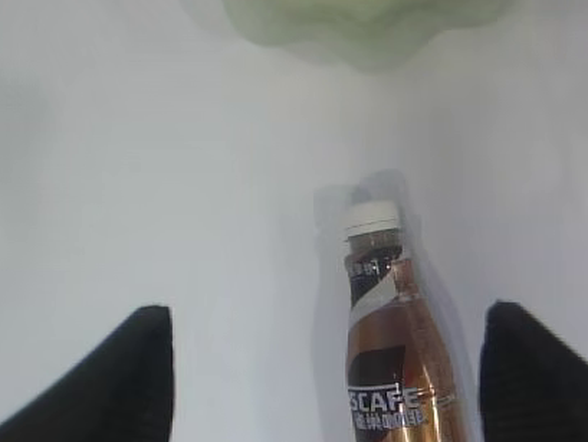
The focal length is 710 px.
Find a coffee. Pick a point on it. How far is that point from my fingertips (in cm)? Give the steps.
Where the fingertips would meet: at (326, 354), depth ≈ 12.0 cm
Coffee: at (409, 421), depth ≈ 35.6 cm
Ahead = object depth − fingertip depth = 35.6 − 12.0 = 23.6 cm
Right of the fingertips ≈ 4.6 cm
Down from the fingertips ≈ 9.5 cm
Distance = √(ahead² + right² + down²) = √(23.6² + 4.6² + 9.5²) = 25.9 cm
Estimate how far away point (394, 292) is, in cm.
37.9
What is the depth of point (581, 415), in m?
0.084
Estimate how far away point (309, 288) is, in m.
0.422
